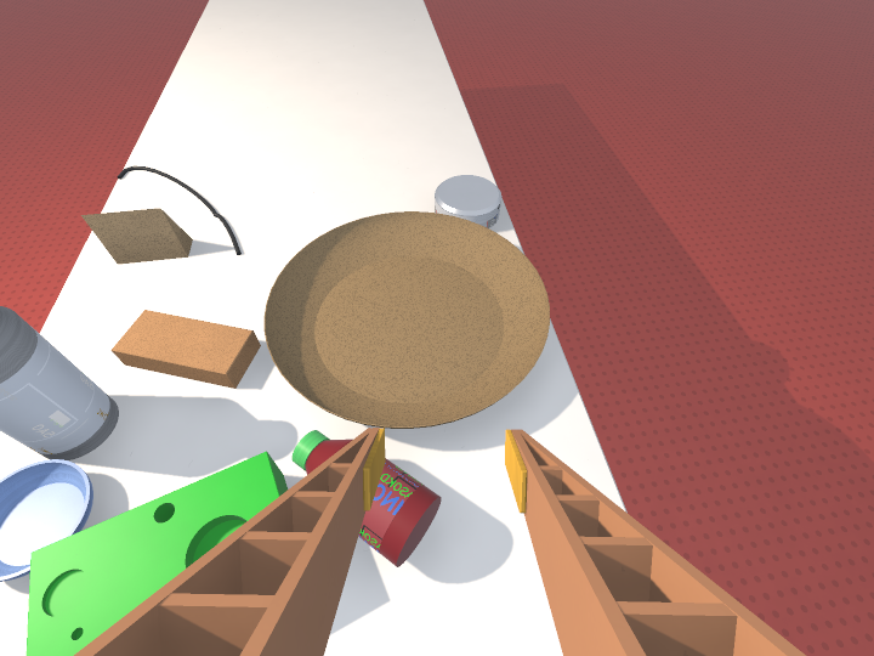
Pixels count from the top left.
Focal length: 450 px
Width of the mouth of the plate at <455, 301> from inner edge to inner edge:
0.278 m
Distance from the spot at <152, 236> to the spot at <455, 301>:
0.352 m
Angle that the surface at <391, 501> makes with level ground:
1°
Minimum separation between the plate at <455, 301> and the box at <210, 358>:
0.017 m
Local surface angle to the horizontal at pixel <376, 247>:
31°
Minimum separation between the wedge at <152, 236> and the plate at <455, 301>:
0.148 m
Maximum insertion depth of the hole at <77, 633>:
0.005 m
